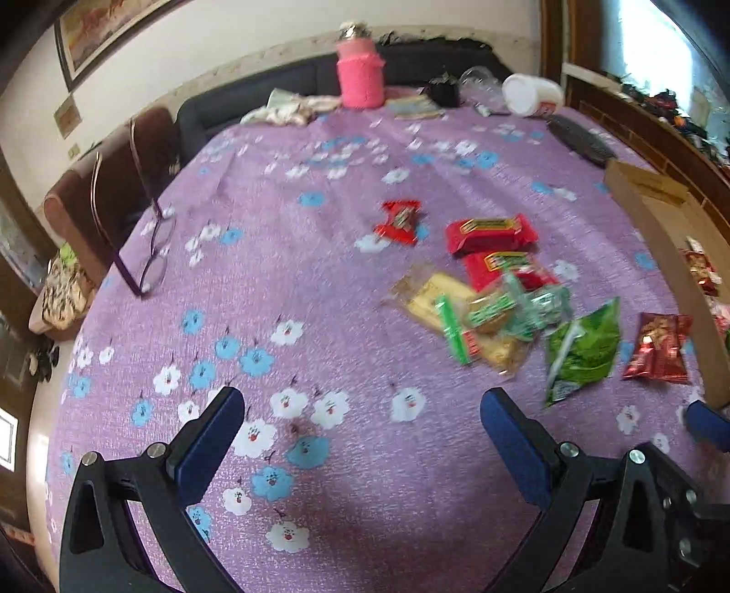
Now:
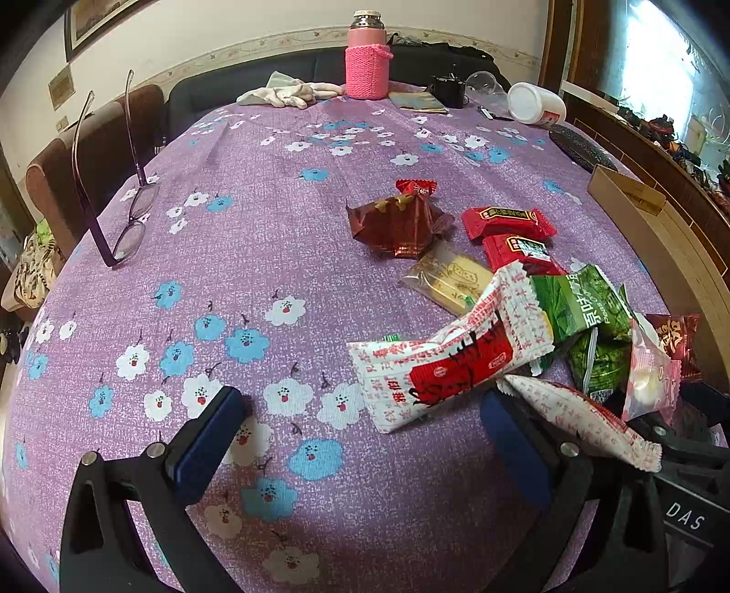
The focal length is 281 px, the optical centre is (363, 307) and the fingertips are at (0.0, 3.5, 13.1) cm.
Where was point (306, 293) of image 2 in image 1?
[304, 316]
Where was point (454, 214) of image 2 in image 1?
[438, 229]
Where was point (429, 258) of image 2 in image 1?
[407, 277]
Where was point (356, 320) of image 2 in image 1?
[343, 339]
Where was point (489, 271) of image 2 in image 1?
[464, 286]
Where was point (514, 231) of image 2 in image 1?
[493, 243]
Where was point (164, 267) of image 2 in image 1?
[188, 297]
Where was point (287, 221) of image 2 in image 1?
[288, 249]
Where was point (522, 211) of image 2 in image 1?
[503, 220]
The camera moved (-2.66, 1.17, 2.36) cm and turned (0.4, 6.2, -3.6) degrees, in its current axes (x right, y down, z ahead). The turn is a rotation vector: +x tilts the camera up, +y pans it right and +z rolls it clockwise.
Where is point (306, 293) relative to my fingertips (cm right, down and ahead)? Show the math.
Same point in image 1: (304, 316)
Lens distortion: small
Without the rotation = (304, 316) rotated by (-0.4, -6.2, 3.6) degrees = (271, 313)
Parallax in x = 271 - 306 = -35 px
Pixels from centre = 271 - 363 = -92 px
Depth = (focal length * move right - pixels from centre * move ahead) / parallax = (281 * (-2.66) - (-92) * 2.36) / (-35) = (-747.46 - (-217.12)) / (-35) = -530.34 / (-35) = 15.2 cm
Right of the camera = (x - centre x) * depth / focal length = (306 - 363) * 15.2 / 281 = -3.1 cm
Down from the camera = (y - centre y) * depth / focal length = (293 - 307) * 15.2 / 281 = -0.8 cm
Offset = (right, down, depth) - fingertips = (-3.1, -0.8, 15.2) - (0.0, 3.5, 13.1) = (-3.1, -4.3, 2.1) cm
Between the fingers? no
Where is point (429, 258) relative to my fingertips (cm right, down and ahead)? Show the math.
Same point in image 1: (407, 277)
Lens distortion: small
Without the rotation = (407, 277) rotated by (-0.4, -6.2, 3.6) degrees = (378, 281)
Parallax in x = 378 - 429 = -51 px
Pixels from centre = 378 - 363 = 15 px
Depth = (focal length * move right - pixels from centre * move ahead) / parallax = (281 * (-2.66) - 15 * 2.36) / (-51) = (-747.46 - 35.4) / (-51) = -782.86 / (-51) = 15.4 cm
Right of the camera = (x - centre x) * depth / focal length = (429 - 363) * 15.4 / 281 = 3.6 cm
Down from the camera = (y - centre y) * depth / focal length = (258 - 307) * 15.4 / 281 = -2.7 cm
Offset = (right, down, depth) - fingertips = (3.6, -2.7, 15.4) - (0.0, 3.5, 13.1) = (3.6, -6.2, 2.3) cm
Between the fingers? no
